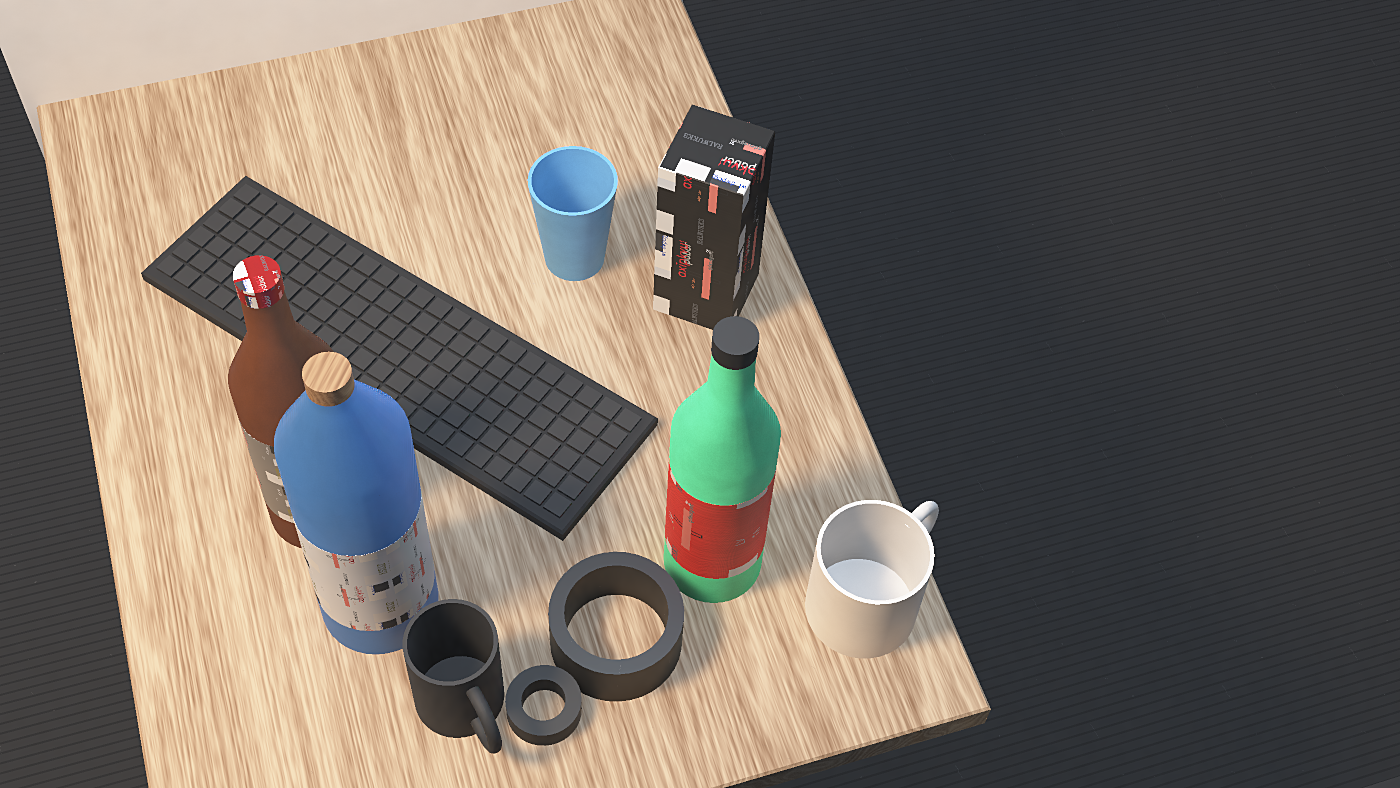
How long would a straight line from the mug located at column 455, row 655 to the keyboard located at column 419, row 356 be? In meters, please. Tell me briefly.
Approximately 0.27 m.

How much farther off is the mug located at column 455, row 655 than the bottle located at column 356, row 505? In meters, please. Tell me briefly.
Estimated 0.18 m.

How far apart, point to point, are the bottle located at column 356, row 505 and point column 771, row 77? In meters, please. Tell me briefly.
Straight line: 1.83 m.

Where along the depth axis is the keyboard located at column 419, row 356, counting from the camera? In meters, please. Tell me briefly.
About 1.47 m.

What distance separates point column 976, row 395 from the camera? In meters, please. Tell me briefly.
Around 2.55 m.

